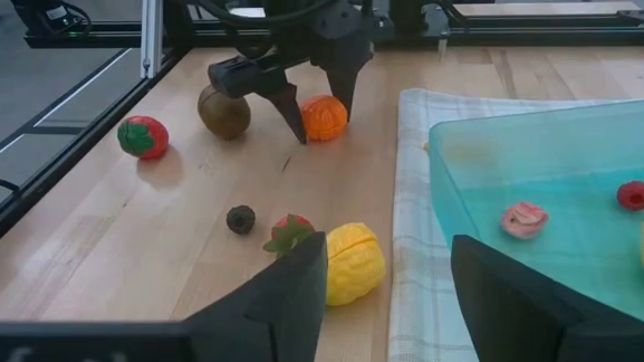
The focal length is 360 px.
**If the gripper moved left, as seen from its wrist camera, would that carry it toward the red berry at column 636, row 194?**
no

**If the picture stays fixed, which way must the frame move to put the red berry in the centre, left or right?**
right

